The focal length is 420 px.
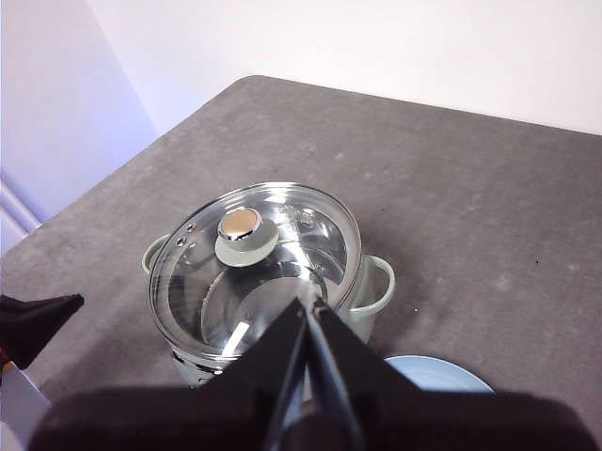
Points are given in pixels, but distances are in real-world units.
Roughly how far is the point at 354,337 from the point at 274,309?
46.9cm

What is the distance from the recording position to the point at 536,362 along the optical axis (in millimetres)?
460

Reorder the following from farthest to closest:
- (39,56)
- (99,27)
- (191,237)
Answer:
(99,27) → (39,56) → (191,237)

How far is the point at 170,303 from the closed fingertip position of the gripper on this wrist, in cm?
37.8

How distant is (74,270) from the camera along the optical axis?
71.9 centimetres

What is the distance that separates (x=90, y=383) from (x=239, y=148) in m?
0.502

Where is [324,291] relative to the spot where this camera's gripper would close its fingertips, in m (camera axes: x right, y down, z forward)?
(0.021, 0.062, 0.415)

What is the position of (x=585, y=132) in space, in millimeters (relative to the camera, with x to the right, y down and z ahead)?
(445, -147, 684)

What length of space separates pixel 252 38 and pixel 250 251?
778 millimetres

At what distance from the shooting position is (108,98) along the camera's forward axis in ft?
4.999

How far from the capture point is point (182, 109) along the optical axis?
4.834 ft

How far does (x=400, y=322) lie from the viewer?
52.6 cm

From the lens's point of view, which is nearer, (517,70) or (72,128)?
(517,70)

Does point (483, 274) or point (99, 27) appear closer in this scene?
point (483, 274)

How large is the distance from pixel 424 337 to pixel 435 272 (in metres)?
0.098

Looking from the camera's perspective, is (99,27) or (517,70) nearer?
(517,70)

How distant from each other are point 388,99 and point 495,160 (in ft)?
0.934

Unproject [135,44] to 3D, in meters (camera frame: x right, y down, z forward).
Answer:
(-0.560, -0.584, 1.384)

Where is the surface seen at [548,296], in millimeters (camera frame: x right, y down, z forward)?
(287, 87, 509)

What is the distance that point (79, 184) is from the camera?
1.548 meters

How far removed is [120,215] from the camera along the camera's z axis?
2.617 feet

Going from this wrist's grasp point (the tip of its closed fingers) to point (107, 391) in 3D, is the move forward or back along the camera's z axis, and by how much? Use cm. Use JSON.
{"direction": "back", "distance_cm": 7.7}

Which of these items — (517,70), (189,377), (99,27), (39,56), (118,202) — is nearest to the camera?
(189,377)

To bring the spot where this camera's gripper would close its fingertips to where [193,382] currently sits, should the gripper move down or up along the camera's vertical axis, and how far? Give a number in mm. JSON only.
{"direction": "down", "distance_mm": 138}

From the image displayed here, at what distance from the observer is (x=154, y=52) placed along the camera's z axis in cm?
134.5

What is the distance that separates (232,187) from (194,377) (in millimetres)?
426

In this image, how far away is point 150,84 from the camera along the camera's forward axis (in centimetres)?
149.8
